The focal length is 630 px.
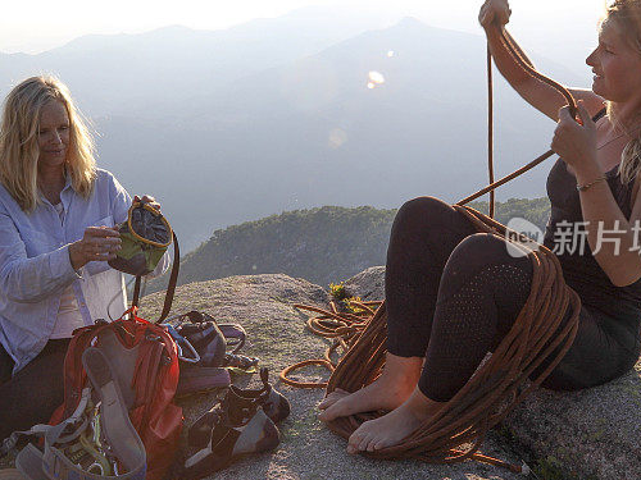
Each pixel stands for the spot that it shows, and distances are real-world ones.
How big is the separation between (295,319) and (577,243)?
2.45 m

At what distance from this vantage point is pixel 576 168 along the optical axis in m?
2.36

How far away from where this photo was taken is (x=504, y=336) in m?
2.54

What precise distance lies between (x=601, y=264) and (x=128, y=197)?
2.62 m

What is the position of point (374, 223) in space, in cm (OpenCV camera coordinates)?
(322, -99, 3816)

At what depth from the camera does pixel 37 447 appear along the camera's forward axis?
253cm

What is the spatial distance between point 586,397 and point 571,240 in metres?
0.70

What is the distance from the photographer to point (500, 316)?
8.07ft

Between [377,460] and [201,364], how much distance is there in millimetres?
1250

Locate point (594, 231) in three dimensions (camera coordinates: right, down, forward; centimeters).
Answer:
(99, -3, 238)

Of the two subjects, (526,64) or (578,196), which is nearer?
(578,196)

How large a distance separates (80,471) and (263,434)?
772 millimetres

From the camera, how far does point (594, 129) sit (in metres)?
2.35

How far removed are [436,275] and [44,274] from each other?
1794 mm

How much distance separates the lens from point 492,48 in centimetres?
336

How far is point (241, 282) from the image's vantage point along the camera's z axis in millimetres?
6197

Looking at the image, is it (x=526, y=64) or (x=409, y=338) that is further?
(x=526, y=64)

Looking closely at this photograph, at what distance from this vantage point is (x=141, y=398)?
2811 mm

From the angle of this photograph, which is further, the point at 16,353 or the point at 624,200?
the point at 16,353

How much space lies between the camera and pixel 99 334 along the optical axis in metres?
2.89

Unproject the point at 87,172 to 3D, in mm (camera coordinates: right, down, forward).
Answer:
(-1304, -380, 3451)
